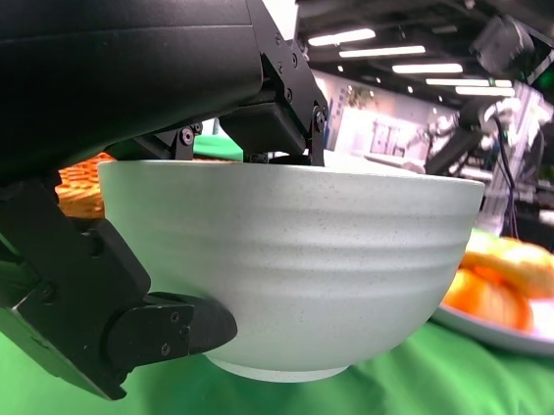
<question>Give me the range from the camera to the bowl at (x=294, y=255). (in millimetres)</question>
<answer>Maybe 135 millimetres.</answer>
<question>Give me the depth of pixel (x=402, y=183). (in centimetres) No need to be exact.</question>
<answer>It's about 13 centimetres away.</answer>
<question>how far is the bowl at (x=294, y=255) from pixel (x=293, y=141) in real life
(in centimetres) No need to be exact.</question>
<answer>Roughly 5 centimetres.</answer>
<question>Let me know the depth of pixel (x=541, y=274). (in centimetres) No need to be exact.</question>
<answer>Around 31 centimetres.</answer>
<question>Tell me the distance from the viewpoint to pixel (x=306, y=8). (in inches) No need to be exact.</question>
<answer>It's 215 inches away.</answer>
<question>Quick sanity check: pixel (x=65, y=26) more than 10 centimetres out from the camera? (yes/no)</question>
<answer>No</answer>
